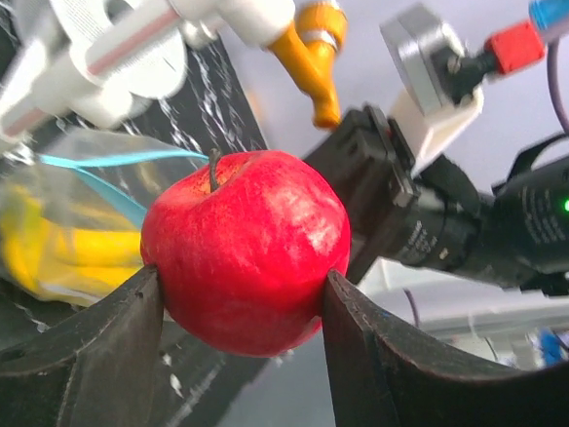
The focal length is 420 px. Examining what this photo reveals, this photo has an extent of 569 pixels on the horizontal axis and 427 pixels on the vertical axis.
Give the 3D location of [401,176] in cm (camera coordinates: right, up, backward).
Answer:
(5.8, 1.8, -21.7)

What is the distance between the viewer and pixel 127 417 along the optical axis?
0.310 ft

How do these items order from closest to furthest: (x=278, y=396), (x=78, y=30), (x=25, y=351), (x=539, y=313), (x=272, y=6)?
(x=25, y=351)
(x=272, y=6)
(x=78, y=30)
(x=278, y=396)
(x=539, y=313)

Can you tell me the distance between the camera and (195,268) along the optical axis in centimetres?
12.1

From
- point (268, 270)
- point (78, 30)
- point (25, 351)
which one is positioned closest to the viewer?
point (25, 351)

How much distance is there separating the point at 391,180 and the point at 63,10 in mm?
384

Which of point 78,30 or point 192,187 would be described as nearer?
point 192,187

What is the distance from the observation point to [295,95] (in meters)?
0.841

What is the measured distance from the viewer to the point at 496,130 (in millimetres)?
739

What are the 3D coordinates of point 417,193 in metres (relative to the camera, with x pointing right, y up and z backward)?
(0.064, 0.010, -0.211)

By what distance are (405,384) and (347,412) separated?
1.68 inches

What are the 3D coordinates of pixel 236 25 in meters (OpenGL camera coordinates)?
(-0.028, 0.108, -0.241)

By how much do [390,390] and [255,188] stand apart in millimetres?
69

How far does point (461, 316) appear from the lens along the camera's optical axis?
859 mm

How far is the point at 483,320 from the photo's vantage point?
0.837 metres

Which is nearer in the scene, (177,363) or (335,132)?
(335,132)

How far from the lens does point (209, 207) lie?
124mm

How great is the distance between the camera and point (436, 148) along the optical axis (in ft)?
0.706

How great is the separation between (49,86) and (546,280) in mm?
357

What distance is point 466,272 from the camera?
0.263 metres

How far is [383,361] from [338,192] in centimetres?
15.6

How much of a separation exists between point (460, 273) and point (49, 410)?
0.826 feet

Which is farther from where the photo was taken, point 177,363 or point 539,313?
point 539,313
